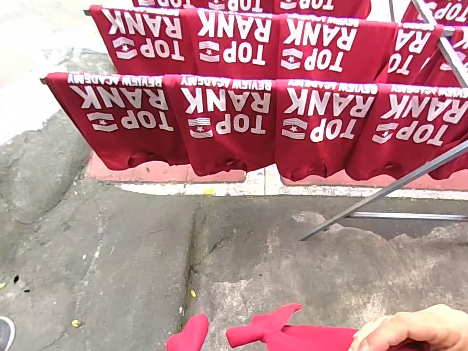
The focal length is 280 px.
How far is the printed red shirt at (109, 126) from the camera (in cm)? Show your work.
Endpoints: (43, 80), (189, 162)
Physical size ≈ 48.6 cm
Size in pixels = √((189 − 43)² + (162 − 80)²) = 167 px
Distance from the camera = focal length × physical size ÷ size in pixels = 280 × 48.6 ÷ 167 = 81.5 cm
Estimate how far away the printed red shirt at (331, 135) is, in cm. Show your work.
Endpoints: (277, 93), (377, 93)
Physical size ≈ 29.8 cm
Size in pixels = 377 − 277 = 100 px
Distance from the camera = focal length × physical size ÷ size in pixels = 280 × 29.8 ÷ 100 = 83.4 cm
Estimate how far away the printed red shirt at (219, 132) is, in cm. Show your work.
Endpoints: (163, 83), (275, 83)
Physical size ≈ 32.9 cm
Size in pixels = 275 − 163 = 112 px
Distance from the camera = focal length × physical size ÷ size in pixels = 280 × 32.9 ÷ 112 = 82.2 cm
